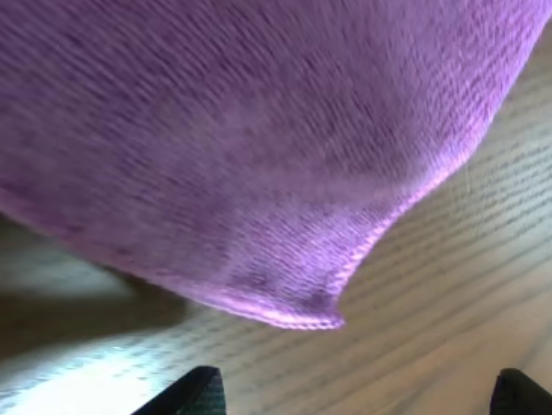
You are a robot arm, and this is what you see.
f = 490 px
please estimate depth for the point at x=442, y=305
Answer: Around 14.7cm
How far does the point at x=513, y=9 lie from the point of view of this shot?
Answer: Around 10.2cm
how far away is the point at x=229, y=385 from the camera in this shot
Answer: Around 12.0cm
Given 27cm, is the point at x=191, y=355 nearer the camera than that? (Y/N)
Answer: Y
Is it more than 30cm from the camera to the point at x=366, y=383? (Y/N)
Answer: N
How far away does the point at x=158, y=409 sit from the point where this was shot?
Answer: Around 7.6cm
